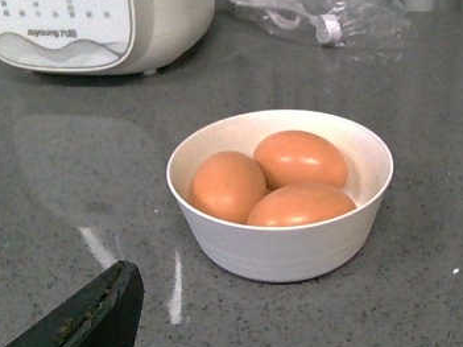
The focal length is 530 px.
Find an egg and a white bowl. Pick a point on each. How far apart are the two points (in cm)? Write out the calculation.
Egg: at (292, 157), depth ≈ 29.2 cm
White bowl: at (289, 253), depth ≈ 23.9 cm
Offset across the image ≈ 4.4 cm
Depth offset = 29.2 − 23.9 = 5.3 cm
Distance = √(offset across the image² + depth offset²) = √(4.4² + 5.3²) = 6.9 cm
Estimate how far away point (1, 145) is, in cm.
38.9
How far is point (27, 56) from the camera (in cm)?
45.5
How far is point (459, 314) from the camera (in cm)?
24.3
